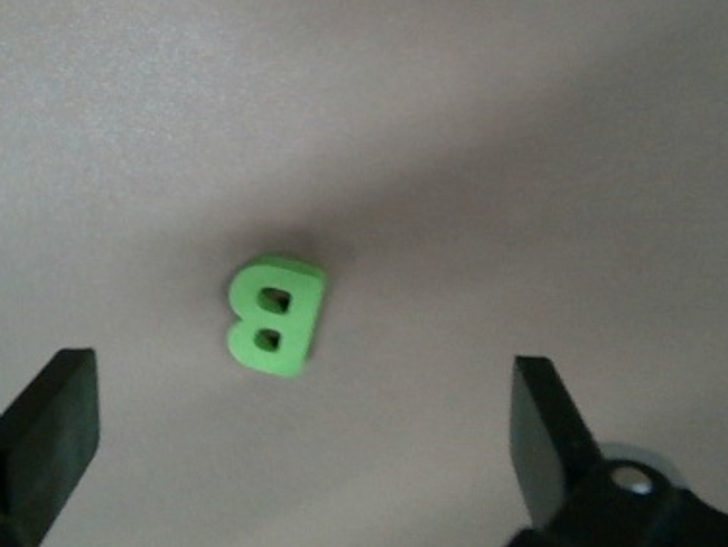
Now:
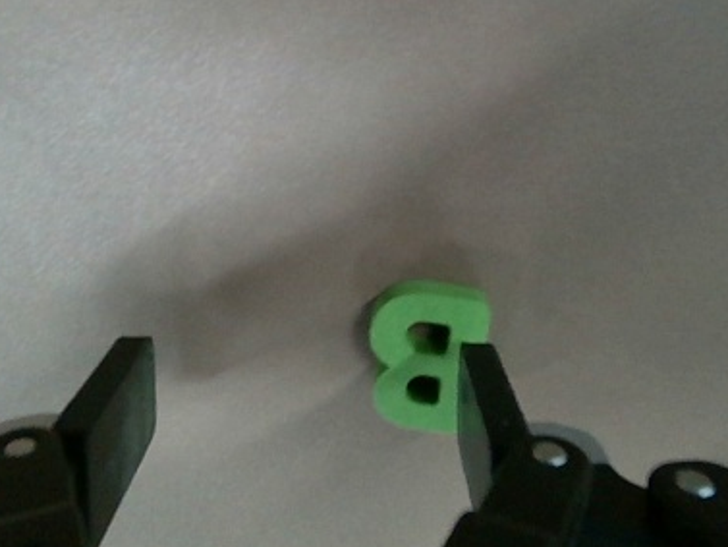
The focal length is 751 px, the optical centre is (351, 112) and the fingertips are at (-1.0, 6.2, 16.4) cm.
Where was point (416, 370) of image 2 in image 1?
[262, 324]
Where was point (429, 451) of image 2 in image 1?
[277, 389]
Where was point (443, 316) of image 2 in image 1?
[286, 284]
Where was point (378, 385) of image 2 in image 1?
[233, 334]
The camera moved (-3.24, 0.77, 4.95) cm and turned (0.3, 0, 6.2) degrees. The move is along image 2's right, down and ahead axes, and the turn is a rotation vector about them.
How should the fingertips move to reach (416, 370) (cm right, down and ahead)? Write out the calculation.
Match in image 1: (262, 324)
Lens distortion: small
With the camera's turn undone = (262, 324) rotated by (-0.3, 0, -6.2) degrees = (286, 337)
Parallax in x = 286 - 416 = -130 px
Pixels from centre = 286 - 351 = -65 px
Depth = (focal length * move right - pixels from centre * move ahead) / parallax = (751 * (-3.24) - (-65) * 4.95) / (-130) = (-2433.24 - (-321.75)) / (-130) = -2111.49 / (-130) = 16.2 cm
Right of the camera = (x - centre x) * depth / focal length = (416 - 351) * 16.2 / 751 = 1.4 cm
Down from the camera = (y - centre y) * depth / focal length = (370 - 112) * 16.2 / 751 = 5.6 cm
From the fingertips = (right, down, depth) - fingertips = (1.4, 5.6, 16.2) - (-1.0, 6.2, 16.4) = (2.4, -0.6, -0.2) cm
Would the fingertips close on that exact spot? maybe
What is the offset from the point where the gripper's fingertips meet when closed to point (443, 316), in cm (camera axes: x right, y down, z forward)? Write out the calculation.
Match in image 1: (286, 284)
Lens distortion: small
With the camera's turn undone = (286, 284) rotated by (-0.3, 0, -6.2) degrees = (305, 294)
Parallax in x = 305 - 443 = -138 px
Pixels from centre = 305 - 351 = -46 px
Depth = (focal length * move right - pixels from centre * move ahead) / parallax = (751 * (-3.24) - (-46) * 4.95) / (-138) = (-2433.24 - (-227.7)) / (-138) = -2205.54 / (-138) = 16.0 cm
Right of the camera = (x - centre x) * depth / focal length = (443 - 351) * 16.0 / 751 = 2.0 cm
Down from the camera = (y - centre y) * depth / focal length = (316 - 112) * 16.0 / 751 = 4.3 cm
From the fingertips = (right, down, depth) - fingertips = (2.0, 4.3, 16.0) - (-1.0, 6.2, 16.4) = (3.0, -1.9, -0.4) cm
Would the fingertips close on that exact spot? no
